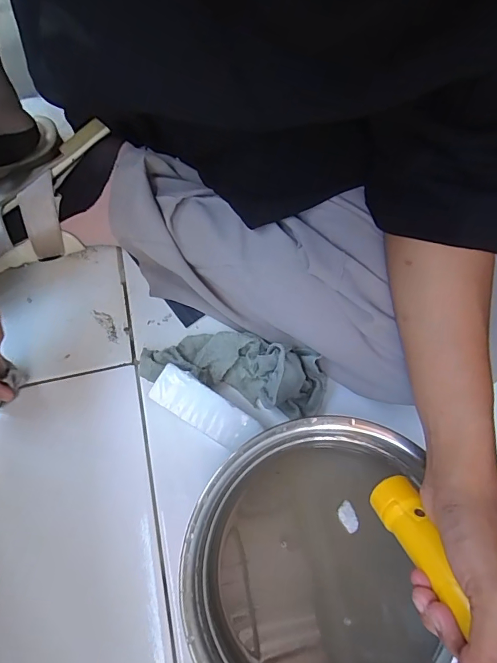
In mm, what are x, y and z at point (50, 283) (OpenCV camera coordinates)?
(-225, -54, 477)

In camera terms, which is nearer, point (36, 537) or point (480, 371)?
point (480, 371)

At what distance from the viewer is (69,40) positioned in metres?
0.470

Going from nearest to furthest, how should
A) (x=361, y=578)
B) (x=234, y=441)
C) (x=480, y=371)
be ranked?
(x=480, y=371)
(x=234, y=441)
(x=361, y=578)

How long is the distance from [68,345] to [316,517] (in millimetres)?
414

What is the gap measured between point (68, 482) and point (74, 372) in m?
0.109

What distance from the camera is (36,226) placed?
0.427 meters

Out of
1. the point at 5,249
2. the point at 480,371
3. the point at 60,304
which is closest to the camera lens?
the point at 480,371

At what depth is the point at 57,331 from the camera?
1.500ft

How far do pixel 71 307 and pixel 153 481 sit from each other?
0.689 ft

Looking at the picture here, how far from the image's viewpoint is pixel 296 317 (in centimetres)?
37.2

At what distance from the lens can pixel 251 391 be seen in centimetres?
43.1

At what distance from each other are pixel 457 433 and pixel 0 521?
0.405 m

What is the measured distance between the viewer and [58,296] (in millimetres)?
472

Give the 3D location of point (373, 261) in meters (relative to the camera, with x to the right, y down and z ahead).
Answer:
(0.102, -0.057, 0.343)

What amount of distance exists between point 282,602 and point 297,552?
0.212ft

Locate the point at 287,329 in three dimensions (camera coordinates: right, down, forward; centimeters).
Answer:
(3.6, -0.2, 38.6)

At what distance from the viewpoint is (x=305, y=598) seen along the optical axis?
551 millimetres

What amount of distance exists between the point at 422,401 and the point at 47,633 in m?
0.378

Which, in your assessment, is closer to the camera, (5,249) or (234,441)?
(234,441)

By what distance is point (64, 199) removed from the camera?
0.434 meters

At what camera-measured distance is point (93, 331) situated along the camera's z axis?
45.7 centimetres

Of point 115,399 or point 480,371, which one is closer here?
point 480,371
